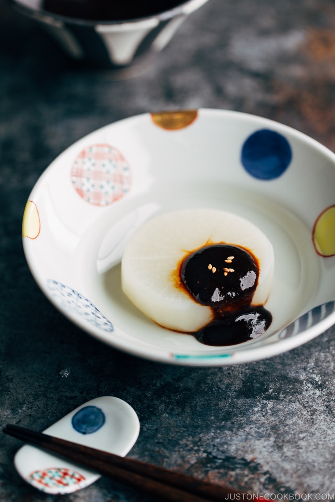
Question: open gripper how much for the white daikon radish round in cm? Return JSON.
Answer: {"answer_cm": 7.4}

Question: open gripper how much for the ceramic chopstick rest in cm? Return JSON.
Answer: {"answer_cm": 3.0}

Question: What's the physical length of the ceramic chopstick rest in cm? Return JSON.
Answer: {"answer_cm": 5.5}

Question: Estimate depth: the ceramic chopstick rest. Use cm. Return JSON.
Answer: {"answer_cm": 31.4}

